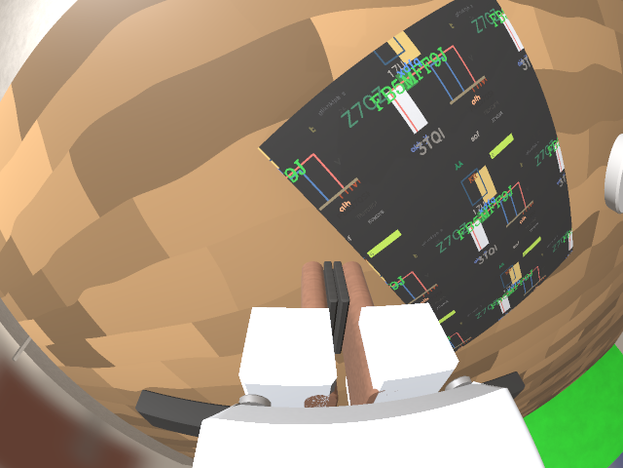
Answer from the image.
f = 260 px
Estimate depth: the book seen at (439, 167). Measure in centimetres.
It's about 11.7 centimetres away.
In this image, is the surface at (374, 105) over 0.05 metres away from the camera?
yep
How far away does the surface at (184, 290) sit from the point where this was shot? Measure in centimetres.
16.5 centimetres, roughly.
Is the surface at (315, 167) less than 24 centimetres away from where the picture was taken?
yep
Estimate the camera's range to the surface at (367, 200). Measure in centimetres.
It's 12.4 centimetres away.
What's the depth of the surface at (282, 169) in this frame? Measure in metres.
Approximately 0.115 metres.
